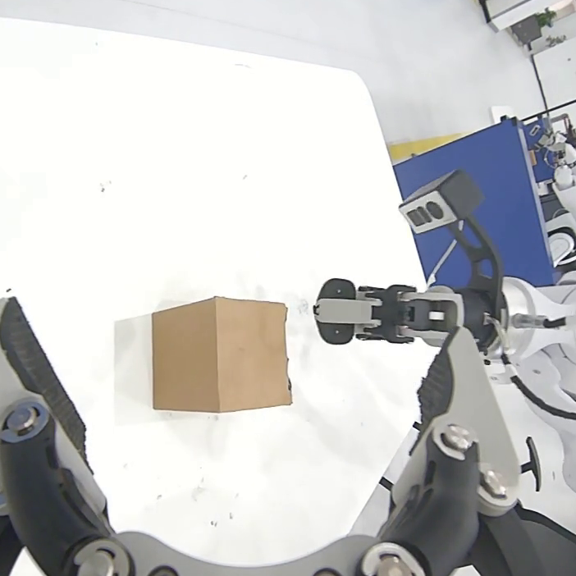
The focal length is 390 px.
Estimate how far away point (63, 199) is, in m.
0.287
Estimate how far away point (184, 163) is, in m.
0.377
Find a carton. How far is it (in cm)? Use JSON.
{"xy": [219, 353], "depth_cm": 27.8}
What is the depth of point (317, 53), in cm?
207.1
